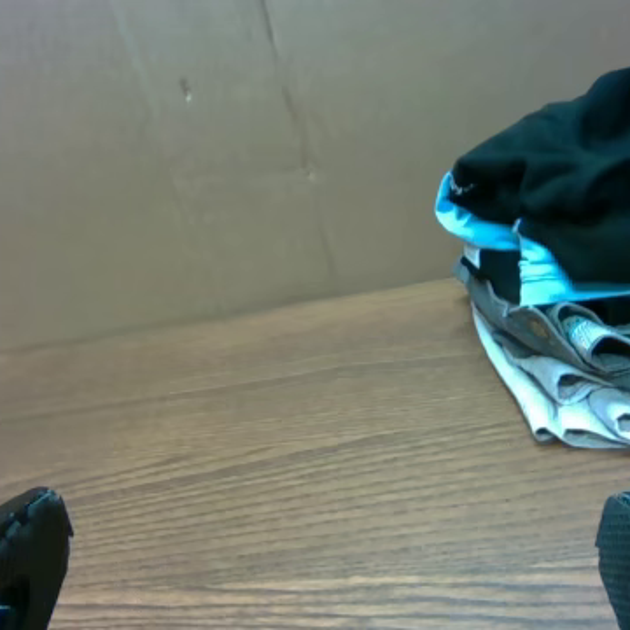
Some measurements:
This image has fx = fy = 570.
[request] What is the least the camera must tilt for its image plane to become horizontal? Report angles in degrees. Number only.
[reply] 66
